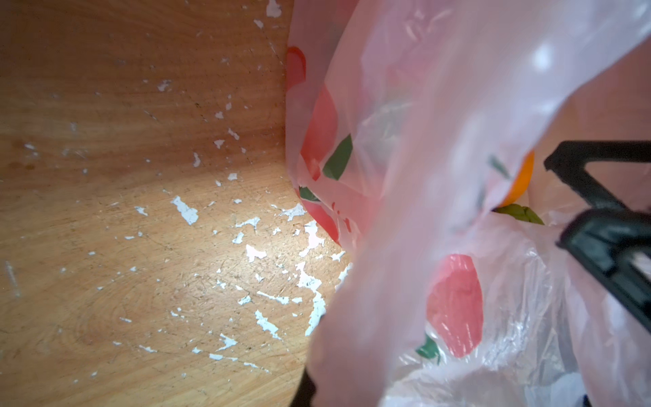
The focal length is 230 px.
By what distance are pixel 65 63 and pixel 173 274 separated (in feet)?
0.422

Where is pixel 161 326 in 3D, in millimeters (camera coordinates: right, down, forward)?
(-121, 88, 166)

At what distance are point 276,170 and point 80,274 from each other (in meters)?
0.136

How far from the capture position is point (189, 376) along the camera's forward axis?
18.1cm

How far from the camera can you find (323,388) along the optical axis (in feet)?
0.199

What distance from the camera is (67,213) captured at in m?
0.133

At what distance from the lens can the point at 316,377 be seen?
0.064m

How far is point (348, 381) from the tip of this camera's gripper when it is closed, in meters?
0.027

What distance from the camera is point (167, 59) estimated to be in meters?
0.136

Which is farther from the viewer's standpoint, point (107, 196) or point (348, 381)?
point (107, 196)

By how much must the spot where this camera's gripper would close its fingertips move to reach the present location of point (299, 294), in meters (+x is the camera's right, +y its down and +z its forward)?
(-0.026, 0.031, 0.109)

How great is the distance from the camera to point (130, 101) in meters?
0.134

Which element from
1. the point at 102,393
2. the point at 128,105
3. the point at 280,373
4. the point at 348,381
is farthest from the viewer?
the point at 280,373

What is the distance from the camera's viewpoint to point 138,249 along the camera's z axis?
5.93 inches

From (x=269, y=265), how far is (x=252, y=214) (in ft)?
0.142

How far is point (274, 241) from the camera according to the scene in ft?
0.607

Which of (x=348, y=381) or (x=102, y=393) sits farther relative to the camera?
(x=102, y=393)

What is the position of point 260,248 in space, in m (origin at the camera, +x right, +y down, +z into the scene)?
(-0.054, 0.038, 0.182)

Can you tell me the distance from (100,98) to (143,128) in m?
0.023

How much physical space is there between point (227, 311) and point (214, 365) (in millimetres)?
47

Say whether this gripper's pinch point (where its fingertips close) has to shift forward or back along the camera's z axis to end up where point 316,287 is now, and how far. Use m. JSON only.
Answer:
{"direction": "forward", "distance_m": 0.114}

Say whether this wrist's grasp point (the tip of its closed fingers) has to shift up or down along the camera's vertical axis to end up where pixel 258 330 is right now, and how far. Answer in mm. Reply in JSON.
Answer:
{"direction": "down", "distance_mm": 57}

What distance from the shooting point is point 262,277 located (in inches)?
7.37

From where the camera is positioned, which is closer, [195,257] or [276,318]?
[195,257]

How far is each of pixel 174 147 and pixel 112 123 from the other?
3.2cm

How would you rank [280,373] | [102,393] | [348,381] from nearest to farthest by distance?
[348,381] → [102,393] → [280,373]

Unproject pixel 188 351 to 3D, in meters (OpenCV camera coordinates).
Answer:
(-0.109, 0.112, 0.177)
